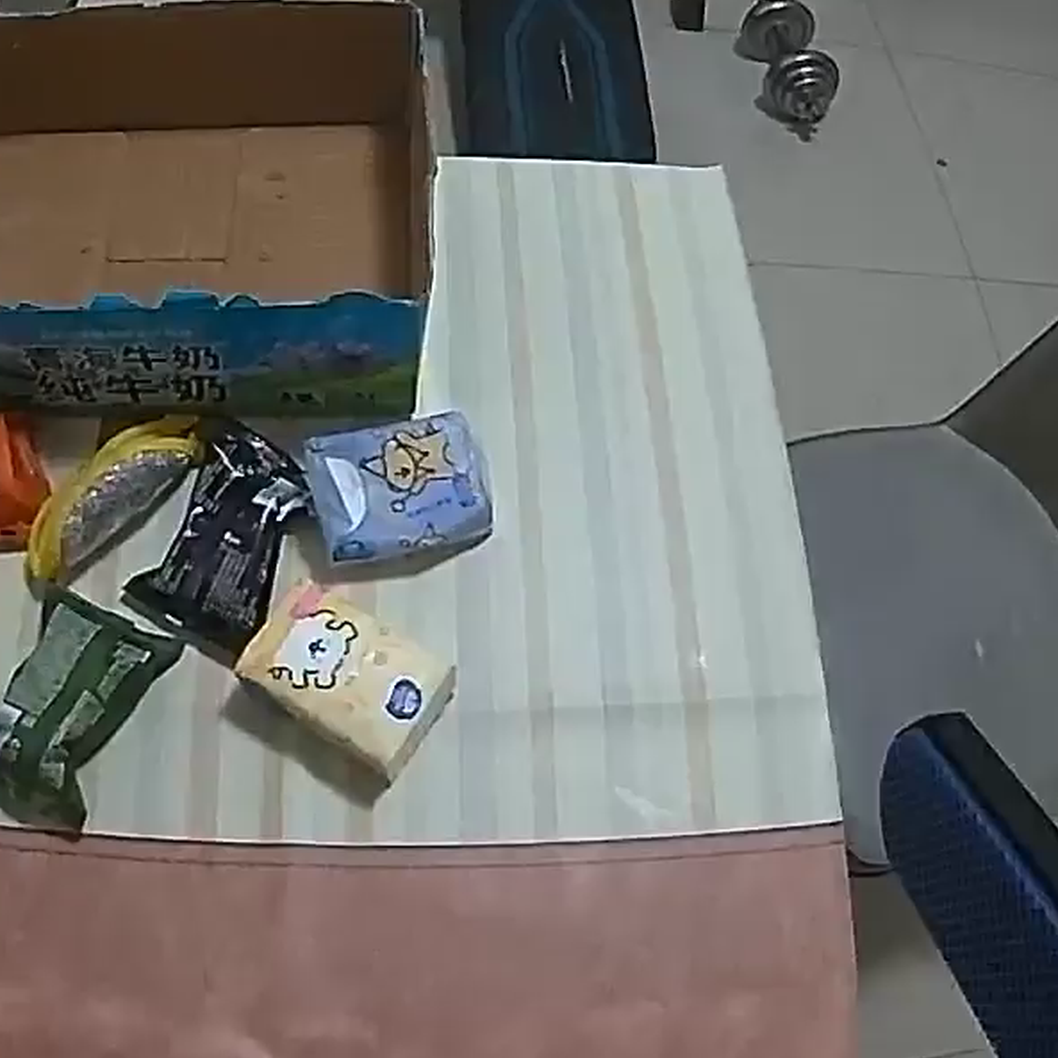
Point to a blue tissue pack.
<400, 480>
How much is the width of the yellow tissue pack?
6.3cm
